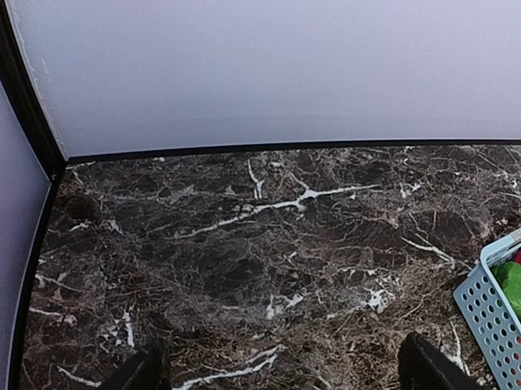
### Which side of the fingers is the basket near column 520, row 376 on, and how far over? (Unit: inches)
Best guess: 9.3 inches right.

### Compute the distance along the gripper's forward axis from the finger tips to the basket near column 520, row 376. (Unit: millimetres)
Approx. 65 millimetres.

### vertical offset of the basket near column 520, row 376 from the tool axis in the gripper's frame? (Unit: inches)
Move 7.0 inches down.

